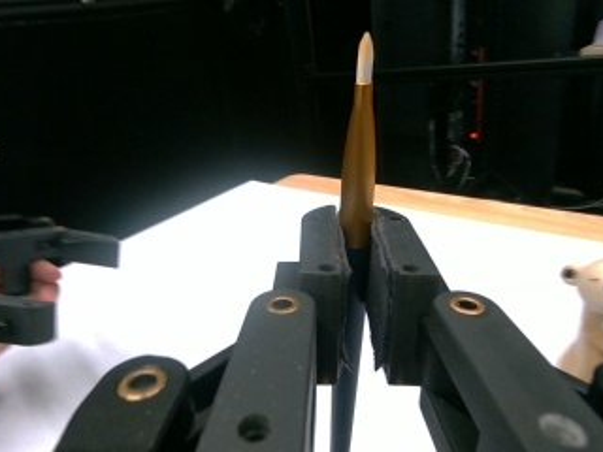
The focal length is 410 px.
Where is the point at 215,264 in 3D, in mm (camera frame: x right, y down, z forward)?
(-93, 42, 451)

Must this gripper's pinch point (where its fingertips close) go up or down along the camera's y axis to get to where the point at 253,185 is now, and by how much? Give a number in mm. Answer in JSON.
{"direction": "up", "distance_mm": 74}

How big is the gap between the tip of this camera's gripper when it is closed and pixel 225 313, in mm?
273

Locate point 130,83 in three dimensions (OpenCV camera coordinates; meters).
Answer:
(-0.473, -0.396, 1.150)

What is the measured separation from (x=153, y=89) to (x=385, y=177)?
0.889 metres

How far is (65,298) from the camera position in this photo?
0.438 meters

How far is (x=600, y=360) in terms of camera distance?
179 millimetres

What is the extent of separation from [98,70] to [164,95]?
0.199 meters

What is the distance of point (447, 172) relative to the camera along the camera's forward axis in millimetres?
1927

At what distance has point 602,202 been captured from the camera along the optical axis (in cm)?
167.2

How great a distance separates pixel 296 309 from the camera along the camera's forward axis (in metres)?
0.070

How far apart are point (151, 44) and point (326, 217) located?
4.193 feet

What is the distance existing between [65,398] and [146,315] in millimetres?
96

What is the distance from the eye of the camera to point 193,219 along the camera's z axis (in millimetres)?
576

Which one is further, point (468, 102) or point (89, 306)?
point (468, 102)

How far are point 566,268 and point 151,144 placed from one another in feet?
3.957

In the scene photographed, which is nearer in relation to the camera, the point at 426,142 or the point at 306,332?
the point at 306,332

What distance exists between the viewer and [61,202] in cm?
104.2

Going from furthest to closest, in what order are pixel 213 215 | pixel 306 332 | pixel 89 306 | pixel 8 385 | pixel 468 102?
pixel 468 102
pixel 213 215
pixel 89 306
pixel 8 385
pixel 306 332

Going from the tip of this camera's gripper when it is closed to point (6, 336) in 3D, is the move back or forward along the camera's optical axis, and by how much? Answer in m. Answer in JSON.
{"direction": "forward", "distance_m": 0.095}

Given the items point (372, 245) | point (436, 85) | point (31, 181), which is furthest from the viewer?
point (436, 85)

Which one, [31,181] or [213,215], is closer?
[213,215]

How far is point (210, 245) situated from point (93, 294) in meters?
0.134

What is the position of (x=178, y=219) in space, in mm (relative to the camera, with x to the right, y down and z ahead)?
(-174, -9, 586)

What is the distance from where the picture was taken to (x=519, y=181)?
1.736 metres

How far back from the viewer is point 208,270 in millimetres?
442

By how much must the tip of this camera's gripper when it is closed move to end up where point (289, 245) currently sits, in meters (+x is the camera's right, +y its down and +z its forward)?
(-0.026, 0.014, 0.350)
